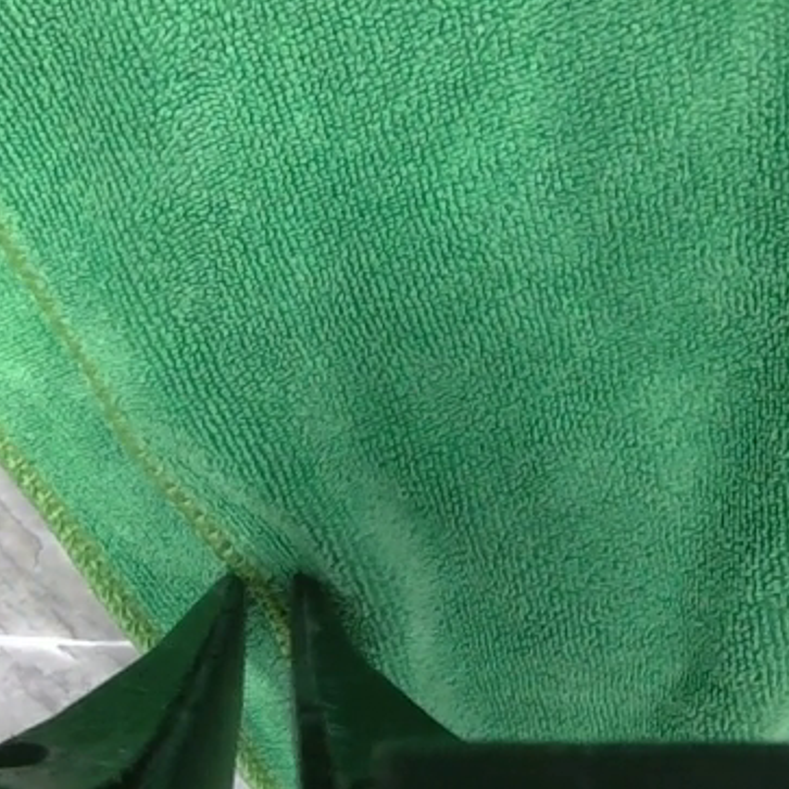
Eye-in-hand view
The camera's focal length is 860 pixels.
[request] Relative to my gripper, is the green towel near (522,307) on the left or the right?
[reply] right
